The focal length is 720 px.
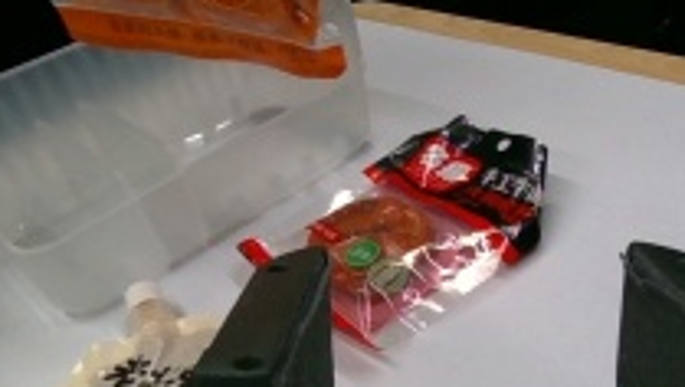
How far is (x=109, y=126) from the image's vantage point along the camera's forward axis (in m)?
0.486

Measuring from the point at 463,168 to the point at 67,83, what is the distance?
25.4cm

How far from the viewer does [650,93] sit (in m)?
0.439

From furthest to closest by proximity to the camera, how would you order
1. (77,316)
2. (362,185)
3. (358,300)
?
(362,185) → (77,316) → (358,300)

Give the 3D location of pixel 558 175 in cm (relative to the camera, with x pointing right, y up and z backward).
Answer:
(12.0, 1.0, -38.6)

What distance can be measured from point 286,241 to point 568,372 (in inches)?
6.70

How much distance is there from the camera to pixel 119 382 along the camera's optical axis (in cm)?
31.3

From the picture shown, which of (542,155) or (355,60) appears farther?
(355,60)

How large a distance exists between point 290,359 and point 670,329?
4.5 cm

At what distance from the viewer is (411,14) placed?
714 millimetres

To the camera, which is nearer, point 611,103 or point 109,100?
point 611,103

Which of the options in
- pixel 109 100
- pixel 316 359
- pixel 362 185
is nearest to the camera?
pixel 316 359

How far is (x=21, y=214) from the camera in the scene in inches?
18.40

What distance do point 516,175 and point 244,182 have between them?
0.151 m

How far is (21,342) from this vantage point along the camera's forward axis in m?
0.376

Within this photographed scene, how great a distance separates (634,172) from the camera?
371 millimetres

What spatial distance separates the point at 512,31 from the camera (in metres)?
0.626

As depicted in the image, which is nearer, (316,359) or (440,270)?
(316,359)

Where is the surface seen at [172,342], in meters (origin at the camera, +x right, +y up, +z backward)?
(-0.076, -0.068, -0.327)

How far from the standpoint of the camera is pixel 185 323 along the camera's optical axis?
34.0 cm

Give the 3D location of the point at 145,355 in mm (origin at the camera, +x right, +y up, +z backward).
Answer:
(-87, -73, -323)

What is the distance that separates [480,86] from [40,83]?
0.282 m

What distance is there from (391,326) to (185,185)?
139 mm
